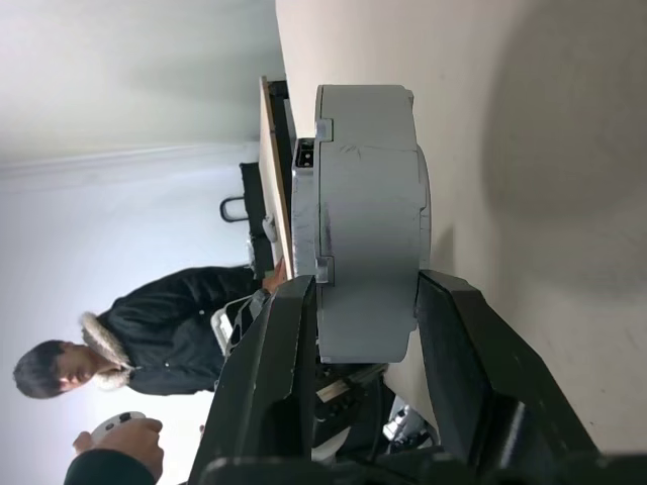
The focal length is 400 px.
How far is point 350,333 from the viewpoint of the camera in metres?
0.11

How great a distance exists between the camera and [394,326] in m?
0.10

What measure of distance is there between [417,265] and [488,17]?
0.12 metres

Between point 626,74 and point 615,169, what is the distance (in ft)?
0.08

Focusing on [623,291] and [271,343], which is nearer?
[271,343]

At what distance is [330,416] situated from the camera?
0.645ft

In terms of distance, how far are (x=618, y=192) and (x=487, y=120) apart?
0.217 ft

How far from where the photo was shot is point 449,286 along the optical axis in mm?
84

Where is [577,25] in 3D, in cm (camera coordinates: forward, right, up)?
(11.9, 7.9, 6.7)

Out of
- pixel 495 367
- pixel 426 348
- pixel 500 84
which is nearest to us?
pixel 495 367

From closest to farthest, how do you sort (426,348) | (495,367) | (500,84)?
(495,367), (426,348), (500,84)

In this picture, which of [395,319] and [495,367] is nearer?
[495,367]

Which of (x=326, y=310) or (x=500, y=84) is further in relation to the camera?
(x=500, y=84)

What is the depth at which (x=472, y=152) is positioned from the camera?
0.18 metres

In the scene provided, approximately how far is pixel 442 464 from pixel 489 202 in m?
0.14

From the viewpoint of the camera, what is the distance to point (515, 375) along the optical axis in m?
0.06

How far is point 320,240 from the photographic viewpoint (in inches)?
3.78

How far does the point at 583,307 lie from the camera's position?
0.13m

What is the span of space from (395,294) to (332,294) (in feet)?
0.05

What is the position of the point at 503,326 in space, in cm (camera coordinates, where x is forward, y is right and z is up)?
(7.2, 3.3, -1.5)

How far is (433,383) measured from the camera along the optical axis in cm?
8.6

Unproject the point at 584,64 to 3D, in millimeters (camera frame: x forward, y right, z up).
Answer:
(119, 80, 55)

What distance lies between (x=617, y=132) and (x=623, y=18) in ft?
0.10
